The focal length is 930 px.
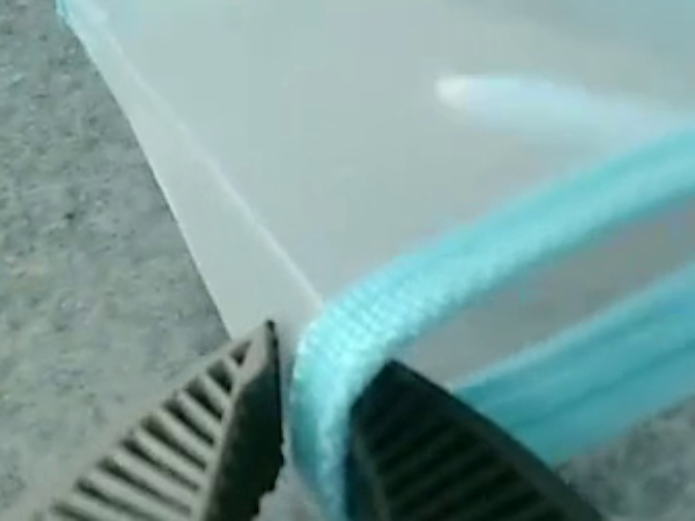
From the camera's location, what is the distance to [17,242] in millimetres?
232

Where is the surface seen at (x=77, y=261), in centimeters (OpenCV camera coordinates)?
(-6.4, 0.0, 22.6)

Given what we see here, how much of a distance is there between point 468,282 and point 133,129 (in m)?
0.153

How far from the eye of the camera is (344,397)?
11.3 cm

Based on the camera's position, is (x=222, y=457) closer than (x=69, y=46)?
Yes

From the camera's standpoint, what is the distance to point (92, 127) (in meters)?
0.249

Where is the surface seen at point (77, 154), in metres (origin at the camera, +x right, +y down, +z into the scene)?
(-0.070, -0.028, 0.245)

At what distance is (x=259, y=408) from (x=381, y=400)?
1.5cm

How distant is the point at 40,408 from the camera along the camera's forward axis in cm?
20.7

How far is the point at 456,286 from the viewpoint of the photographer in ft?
0.366

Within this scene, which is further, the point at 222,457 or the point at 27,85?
the point at 27,85

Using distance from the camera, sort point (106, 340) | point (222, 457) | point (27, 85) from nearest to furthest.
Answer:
point (222, 457) → point (106, 340) → point (27, 85)

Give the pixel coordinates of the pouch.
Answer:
[408, 89]

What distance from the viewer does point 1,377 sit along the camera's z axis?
0.214 m

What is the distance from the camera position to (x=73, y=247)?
0.750 feet

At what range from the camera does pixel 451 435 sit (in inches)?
4.17

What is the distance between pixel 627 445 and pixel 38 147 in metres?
0.165
